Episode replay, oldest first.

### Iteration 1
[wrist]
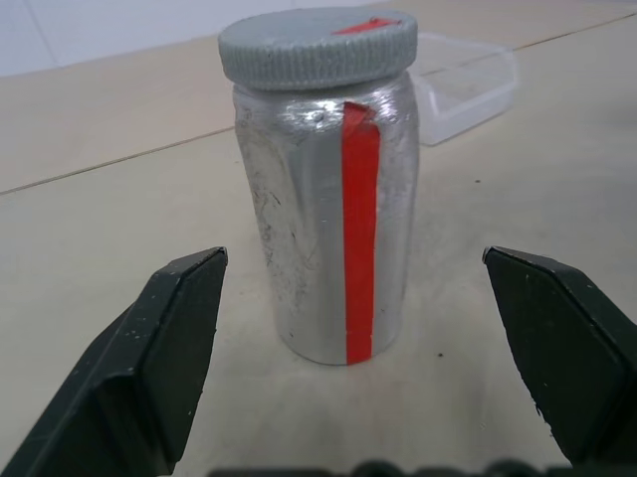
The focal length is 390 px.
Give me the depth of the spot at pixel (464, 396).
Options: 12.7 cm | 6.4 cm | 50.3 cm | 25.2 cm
12.7 cm
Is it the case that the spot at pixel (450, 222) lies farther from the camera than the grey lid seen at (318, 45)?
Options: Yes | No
Yes

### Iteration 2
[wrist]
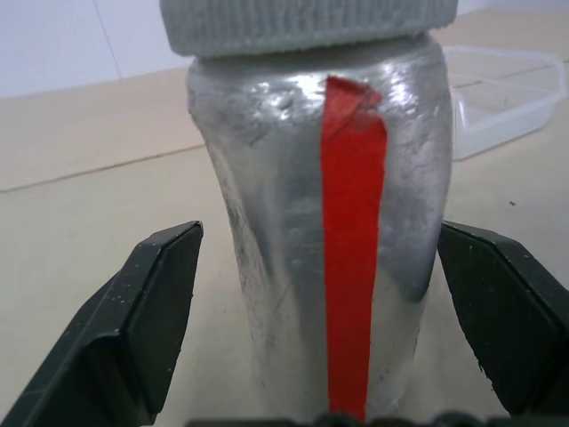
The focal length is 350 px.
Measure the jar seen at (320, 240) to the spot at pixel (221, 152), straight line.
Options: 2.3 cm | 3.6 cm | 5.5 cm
2.3 cm
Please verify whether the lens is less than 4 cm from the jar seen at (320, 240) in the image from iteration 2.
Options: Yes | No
No

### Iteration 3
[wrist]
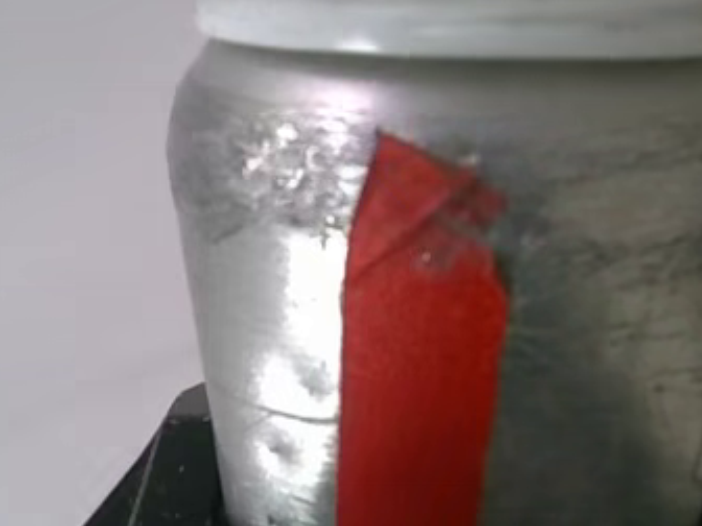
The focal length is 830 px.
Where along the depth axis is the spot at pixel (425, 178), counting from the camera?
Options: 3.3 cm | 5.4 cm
5.4 cm
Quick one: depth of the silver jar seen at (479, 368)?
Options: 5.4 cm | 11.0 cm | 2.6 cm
5.4 cm
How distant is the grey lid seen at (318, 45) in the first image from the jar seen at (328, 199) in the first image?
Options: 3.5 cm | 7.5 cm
3.5 cm

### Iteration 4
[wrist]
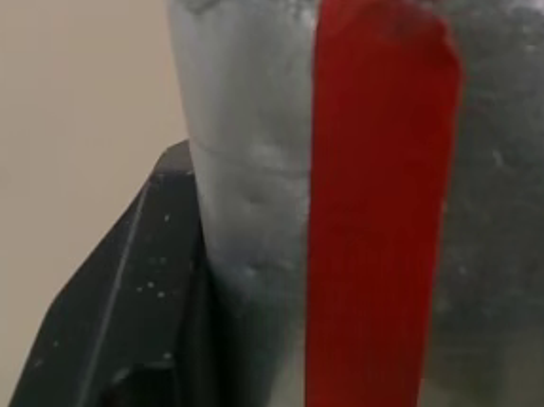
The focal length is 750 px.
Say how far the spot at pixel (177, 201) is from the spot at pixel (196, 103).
1.6 cm

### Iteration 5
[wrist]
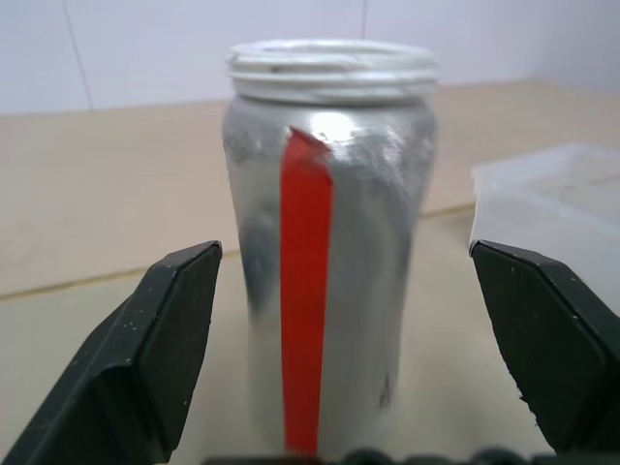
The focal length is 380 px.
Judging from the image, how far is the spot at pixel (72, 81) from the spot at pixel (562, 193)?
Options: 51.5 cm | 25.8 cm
51.5 cm
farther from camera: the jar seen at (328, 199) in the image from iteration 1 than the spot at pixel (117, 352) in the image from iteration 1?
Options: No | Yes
Yes
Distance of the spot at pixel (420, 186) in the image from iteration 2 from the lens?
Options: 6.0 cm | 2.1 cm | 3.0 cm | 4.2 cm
6.0 cm
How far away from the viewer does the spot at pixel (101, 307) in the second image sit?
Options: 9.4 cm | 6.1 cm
6.1 cm
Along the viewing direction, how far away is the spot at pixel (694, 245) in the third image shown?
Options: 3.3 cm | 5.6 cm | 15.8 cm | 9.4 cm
5.6 cm
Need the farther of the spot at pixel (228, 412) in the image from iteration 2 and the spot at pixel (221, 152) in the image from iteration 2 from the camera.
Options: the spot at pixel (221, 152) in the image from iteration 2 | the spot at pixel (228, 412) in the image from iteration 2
the spot at pixel (228, 412) in the image from iteration 2
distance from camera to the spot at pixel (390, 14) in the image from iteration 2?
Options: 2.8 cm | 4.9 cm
4.9 cm
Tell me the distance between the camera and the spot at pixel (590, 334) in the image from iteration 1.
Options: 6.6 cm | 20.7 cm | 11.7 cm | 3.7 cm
6.6 cm
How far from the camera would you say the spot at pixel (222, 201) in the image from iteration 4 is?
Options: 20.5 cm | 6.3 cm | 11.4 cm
6.3 cm
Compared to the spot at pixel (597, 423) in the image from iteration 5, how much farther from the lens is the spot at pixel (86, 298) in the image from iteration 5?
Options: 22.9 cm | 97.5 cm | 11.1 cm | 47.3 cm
11.1 cm
